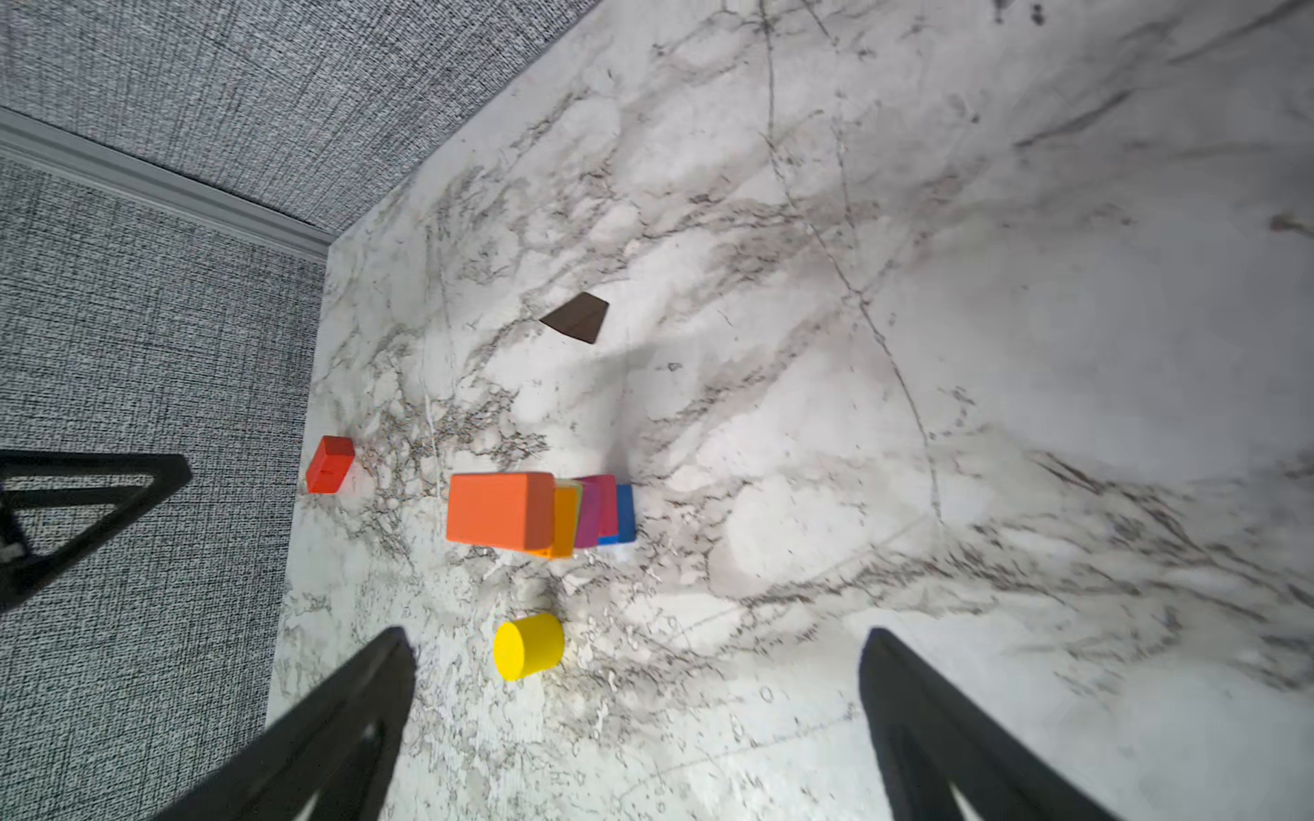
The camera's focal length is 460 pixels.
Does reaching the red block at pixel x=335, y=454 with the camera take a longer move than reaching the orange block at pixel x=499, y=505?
Yes.

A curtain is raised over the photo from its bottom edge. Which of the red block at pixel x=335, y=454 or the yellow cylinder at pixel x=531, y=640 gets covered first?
The yellow cylinder.

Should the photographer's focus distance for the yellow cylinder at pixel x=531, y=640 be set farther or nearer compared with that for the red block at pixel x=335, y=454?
Nearer.

